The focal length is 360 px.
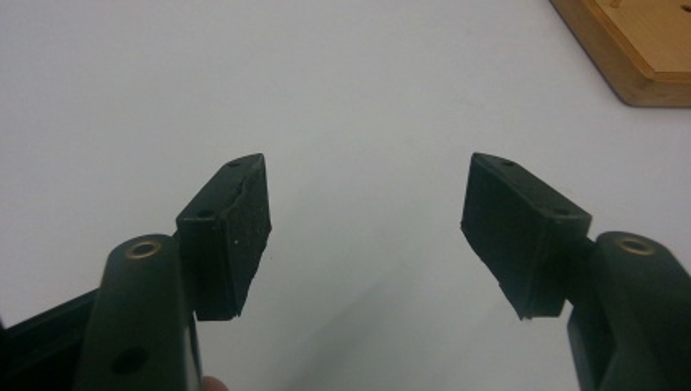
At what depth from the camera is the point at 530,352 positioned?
0.138 metres

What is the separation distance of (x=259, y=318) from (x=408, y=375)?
0.061 metres

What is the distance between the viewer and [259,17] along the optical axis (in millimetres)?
277

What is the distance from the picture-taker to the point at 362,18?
11.05 inches

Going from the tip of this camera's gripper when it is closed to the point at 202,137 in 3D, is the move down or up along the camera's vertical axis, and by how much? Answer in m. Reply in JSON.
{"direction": "up", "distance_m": 0.028}

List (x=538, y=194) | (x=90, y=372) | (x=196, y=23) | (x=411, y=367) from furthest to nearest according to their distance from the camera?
1. (x=196, y=23)
2. (x=411, y=367)
3. (x=538, y=194)
4. (x=90, y=372)

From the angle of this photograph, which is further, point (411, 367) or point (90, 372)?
point (411, 367)

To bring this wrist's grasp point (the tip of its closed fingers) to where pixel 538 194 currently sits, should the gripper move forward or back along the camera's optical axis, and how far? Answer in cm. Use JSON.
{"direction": "back", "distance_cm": 2.6}

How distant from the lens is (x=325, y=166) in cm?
18.9

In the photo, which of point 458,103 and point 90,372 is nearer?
point 90,372

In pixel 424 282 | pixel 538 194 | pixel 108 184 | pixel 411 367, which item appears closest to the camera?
pixel 538 194

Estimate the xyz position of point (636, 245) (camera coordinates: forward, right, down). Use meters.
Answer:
(0.071, 0.059, 0.010)

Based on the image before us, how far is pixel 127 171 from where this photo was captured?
0.597 feet

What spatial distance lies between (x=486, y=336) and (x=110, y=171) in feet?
0.640

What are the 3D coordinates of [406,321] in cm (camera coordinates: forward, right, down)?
(14.3, 2.5, 5.1)

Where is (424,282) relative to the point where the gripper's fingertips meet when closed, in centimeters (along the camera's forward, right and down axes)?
(4.5, 2.9, 4.2)

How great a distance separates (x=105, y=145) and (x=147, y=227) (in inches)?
2.53

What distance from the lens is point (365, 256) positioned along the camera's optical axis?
15.9 centimetres

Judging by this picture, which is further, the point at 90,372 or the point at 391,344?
the point at 391,344

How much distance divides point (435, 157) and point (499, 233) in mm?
111

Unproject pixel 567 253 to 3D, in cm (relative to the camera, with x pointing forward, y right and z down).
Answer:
(7.6, 4.8, 1.2)

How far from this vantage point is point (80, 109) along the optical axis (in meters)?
0.208

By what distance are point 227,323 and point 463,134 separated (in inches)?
6.30

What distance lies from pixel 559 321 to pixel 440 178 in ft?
0.275

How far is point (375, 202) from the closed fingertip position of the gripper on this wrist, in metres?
0.070

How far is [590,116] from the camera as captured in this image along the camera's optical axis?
0.222m

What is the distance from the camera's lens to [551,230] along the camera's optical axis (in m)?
0.074
